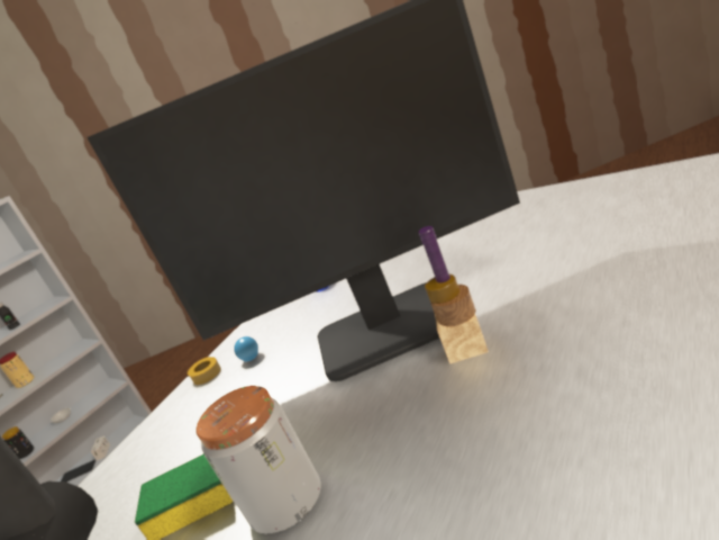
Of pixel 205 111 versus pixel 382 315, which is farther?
pixel 382 315

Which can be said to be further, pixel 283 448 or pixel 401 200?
pixel 401 200

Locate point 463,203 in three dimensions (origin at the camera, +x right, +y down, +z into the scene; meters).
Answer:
(0.152, -0.098, 0.820)

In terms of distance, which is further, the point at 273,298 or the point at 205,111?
the point at 273,298

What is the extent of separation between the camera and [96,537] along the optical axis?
694mm

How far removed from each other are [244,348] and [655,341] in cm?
60.6

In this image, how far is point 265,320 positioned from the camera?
108.6 cm

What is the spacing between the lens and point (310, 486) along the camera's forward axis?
594mm

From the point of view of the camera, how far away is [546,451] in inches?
21.62

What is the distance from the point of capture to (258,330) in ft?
3.464

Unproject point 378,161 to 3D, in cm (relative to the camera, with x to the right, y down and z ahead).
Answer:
(2.6, -15.0, 77.9)

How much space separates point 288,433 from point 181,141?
1.306ft

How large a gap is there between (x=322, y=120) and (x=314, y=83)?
48mm

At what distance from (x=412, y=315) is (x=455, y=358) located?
0.480 feet

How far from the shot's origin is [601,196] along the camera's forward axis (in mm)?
1012

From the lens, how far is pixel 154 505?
2.115 ft

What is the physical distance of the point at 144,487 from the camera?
68.3cm

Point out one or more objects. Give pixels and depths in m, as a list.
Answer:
- cylinder [455, 308]: 0.703 m
- ball [246, 348]: 0.934 m
- sponge [179, 498]: 0.639 m
- monitor [319, 178]: 0.774 m
